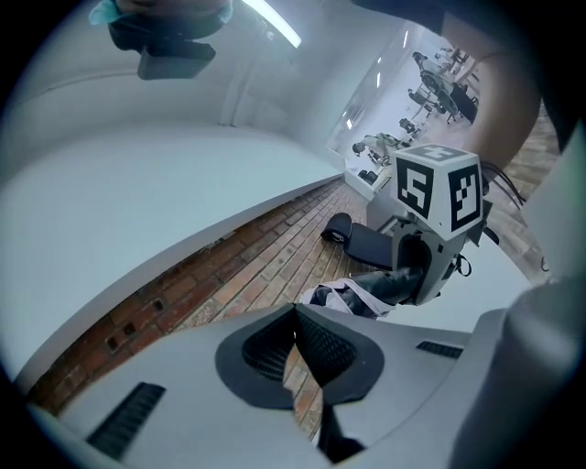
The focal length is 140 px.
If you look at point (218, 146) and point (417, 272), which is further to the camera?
point (218, 146)

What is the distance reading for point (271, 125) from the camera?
7.422 ft

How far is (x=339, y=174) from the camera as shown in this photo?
2.18 m

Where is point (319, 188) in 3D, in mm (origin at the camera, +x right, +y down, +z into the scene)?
(307, -560, 1543)

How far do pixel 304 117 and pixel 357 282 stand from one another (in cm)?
338.8

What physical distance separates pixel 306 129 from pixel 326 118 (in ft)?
1.57

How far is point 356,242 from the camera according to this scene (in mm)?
752

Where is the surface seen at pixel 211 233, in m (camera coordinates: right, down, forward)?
(-0.272, -0.010, 0.421)

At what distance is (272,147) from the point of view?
4.607ft

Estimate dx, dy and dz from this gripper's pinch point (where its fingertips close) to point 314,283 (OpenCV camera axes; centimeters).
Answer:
(9.2, 16.5, 50.3)

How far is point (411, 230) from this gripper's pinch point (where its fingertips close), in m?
0.18

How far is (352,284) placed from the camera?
16.1 cm

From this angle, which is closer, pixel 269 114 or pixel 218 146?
pixel 218 146

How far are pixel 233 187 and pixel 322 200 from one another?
967mm

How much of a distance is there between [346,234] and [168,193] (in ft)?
2.76

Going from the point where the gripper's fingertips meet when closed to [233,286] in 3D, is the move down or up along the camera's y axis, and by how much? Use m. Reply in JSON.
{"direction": "down", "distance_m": 0.121}

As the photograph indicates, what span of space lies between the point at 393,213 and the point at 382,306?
1144mm

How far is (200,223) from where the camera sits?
383 mm

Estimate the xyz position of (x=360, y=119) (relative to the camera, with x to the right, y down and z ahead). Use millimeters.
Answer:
(2108, -3650, 3294)

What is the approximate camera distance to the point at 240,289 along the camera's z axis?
446mm

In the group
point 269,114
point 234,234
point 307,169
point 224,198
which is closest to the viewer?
point 224,198

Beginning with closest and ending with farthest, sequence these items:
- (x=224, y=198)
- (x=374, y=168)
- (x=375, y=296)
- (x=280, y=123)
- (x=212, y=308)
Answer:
1. (x=375, y=296)
2. (x=212, y=308)
3. (x=224, y=198)
4. (x=280, y=123)
5. (x=374, y=168)

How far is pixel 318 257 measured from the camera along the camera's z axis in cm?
74.2

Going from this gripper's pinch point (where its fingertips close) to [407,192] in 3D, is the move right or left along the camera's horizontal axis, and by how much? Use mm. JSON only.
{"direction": "right", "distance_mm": 120}

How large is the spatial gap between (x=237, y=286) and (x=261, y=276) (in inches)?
3.99

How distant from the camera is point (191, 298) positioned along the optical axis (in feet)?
1.15

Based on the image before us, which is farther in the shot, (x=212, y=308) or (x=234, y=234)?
(x=234, y=234)
